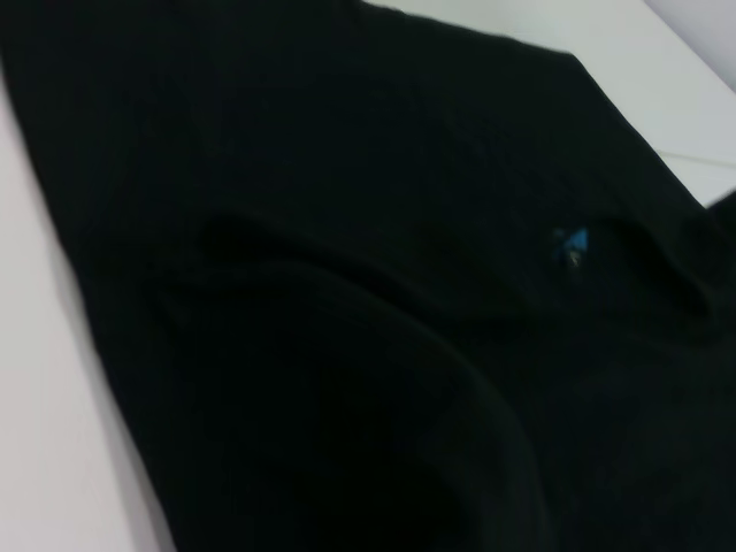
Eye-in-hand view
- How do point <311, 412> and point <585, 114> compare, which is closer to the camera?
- Point <311, 412>.
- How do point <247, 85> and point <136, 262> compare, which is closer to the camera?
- Point <136, 262>.
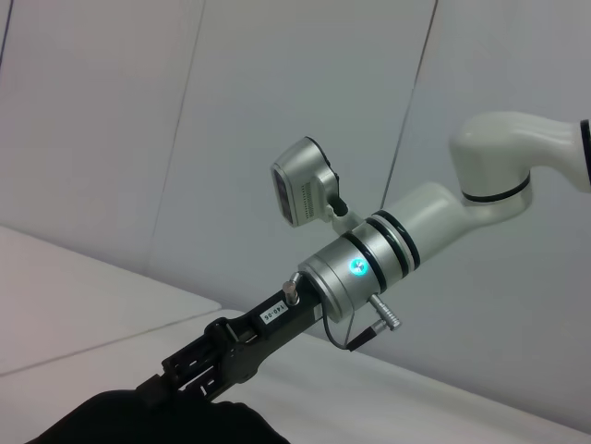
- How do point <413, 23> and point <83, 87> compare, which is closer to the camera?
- Point <413, 23>.
